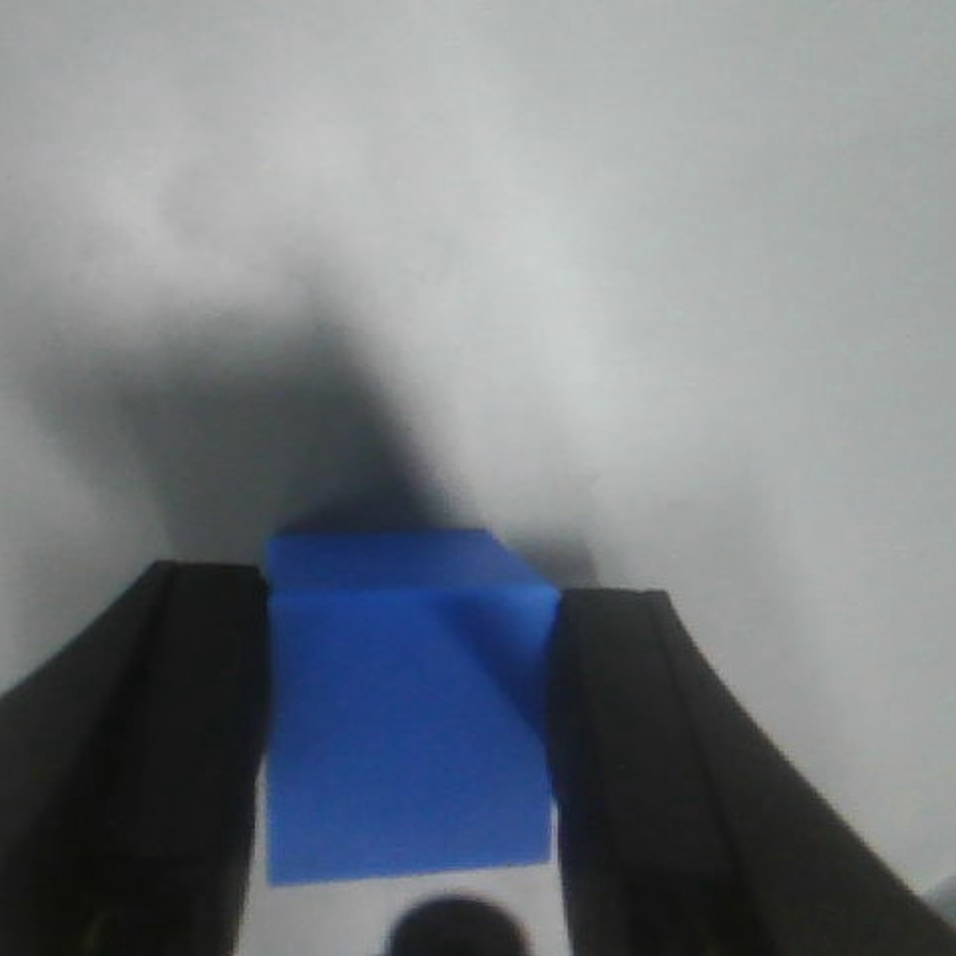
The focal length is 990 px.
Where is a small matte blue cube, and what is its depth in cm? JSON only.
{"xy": [409, 638], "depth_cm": 11.4}
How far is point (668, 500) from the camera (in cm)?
16.0
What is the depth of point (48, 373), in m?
0.142
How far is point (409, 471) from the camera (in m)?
0.152
